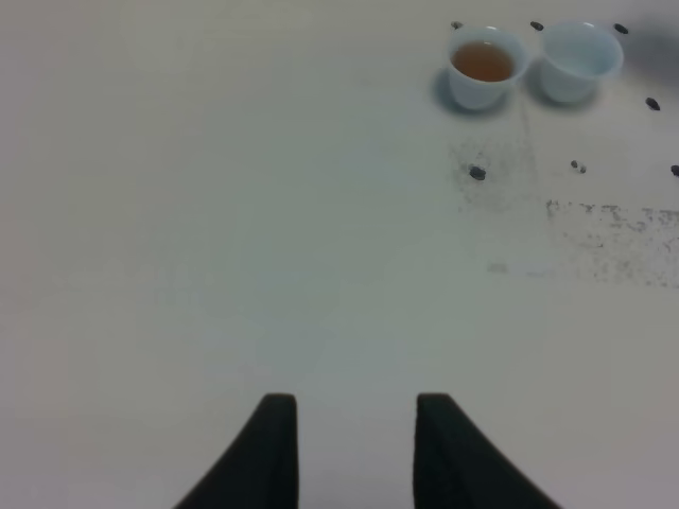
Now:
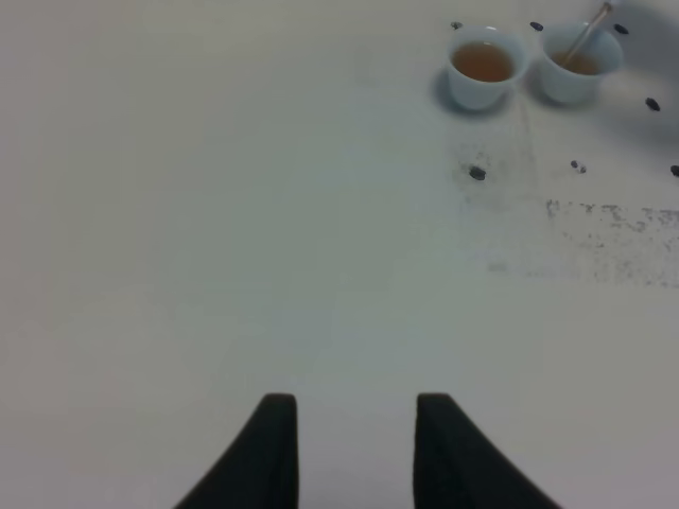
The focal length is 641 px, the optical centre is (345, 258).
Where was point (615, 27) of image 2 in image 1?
[616, 26]
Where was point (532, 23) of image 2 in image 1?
[532, 23]
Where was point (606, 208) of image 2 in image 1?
[606, 208]
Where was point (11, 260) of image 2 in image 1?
[10, 261]
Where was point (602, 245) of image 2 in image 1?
[602, 245]
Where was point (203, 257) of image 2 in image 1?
[202, 257]
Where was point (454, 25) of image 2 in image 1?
[454, 25]
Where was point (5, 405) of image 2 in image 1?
[5, 406]
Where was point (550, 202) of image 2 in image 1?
[549, 202]
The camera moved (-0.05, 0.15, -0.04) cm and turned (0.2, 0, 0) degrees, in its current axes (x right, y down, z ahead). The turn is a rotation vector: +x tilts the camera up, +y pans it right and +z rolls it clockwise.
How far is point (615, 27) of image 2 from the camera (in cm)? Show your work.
Match in image 1: (616, 26)
Lens distortion: small
Without the rotation = (616, 26) rotated by (-0.2, 0, 0) degrees = (616, 29)
Disparity in y = 29 - 27 = 2 px, too small to triangulate
Estimated depth ≈ 53.9 cm
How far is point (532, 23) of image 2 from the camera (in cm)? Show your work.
Match in image 1: (532, 23)
Lens distortion: small
Without the rotation = (532, 23) rotated by (-0.2, 0, 0) degrees = (532, 26)
Disparity in y = 26 - 23 = 3 px, too small to triangulate
Estimated depth ≈ 53.1 cm
